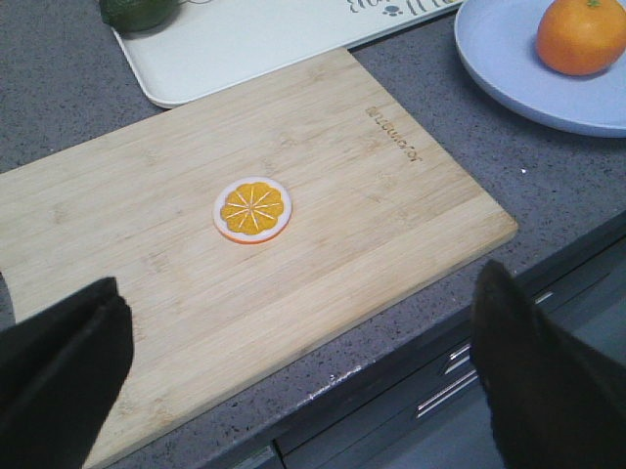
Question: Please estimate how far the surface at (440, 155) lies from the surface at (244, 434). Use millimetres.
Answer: About 241 mm.

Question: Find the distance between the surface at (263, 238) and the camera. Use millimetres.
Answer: About 335 mm.

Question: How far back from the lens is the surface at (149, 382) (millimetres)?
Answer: About 283 mm.

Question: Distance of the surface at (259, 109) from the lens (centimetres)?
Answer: About 41.3 cm.

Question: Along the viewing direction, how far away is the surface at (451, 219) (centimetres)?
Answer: About 34.3 cm.

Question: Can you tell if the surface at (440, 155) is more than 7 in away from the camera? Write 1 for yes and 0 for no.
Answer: 1

